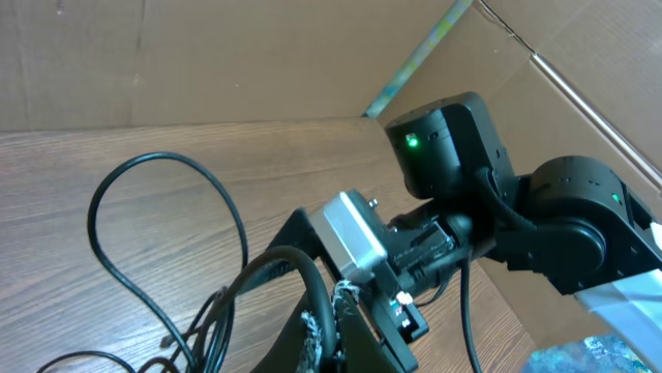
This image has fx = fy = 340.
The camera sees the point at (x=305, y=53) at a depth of 28.9 inches.
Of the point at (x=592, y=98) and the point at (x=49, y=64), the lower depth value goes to the point at (x=49, y=64).
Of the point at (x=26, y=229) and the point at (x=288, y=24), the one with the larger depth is the point at (x=288, y=24).
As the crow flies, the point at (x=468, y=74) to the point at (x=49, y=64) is 35.1 inches.
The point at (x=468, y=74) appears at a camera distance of 35.4 inches.
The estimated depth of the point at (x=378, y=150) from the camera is 40.9 inches.
